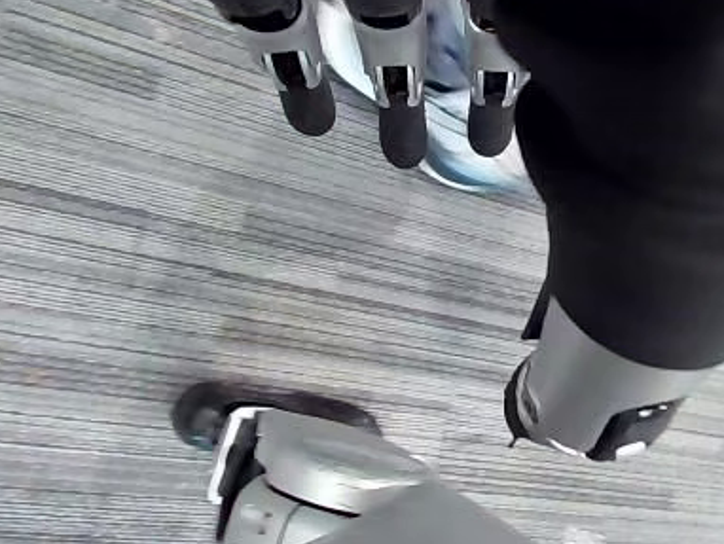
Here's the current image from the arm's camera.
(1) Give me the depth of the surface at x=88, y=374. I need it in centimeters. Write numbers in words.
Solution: sixty centimetres
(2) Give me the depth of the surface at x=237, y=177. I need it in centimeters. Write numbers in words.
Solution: sixty-one centimetres
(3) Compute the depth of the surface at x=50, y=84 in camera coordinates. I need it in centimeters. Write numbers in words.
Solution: fifty-eight centimetres
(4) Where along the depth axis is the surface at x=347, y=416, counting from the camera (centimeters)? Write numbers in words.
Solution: sixty-three centimetres
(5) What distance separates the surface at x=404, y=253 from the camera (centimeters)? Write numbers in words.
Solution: sixty-four centimetres
